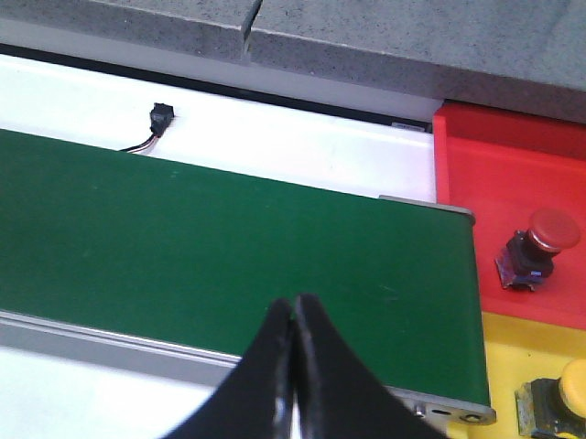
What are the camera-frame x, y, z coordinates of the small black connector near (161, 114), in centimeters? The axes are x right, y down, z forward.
-14.0, -10.2, 49.1
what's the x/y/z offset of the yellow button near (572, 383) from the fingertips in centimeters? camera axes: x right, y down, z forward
17.2, 7.6, 16.5
